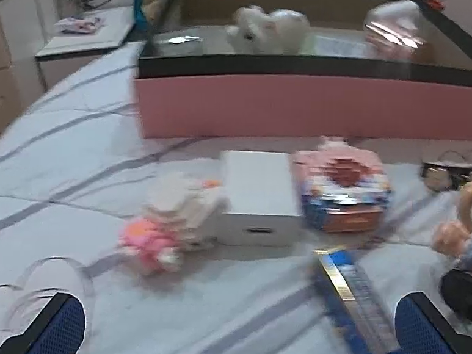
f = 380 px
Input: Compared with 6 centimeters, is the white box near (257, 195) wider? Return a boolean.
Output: False
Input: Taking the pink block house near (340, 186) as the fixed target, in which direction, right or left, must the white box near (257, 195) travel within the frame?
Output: right
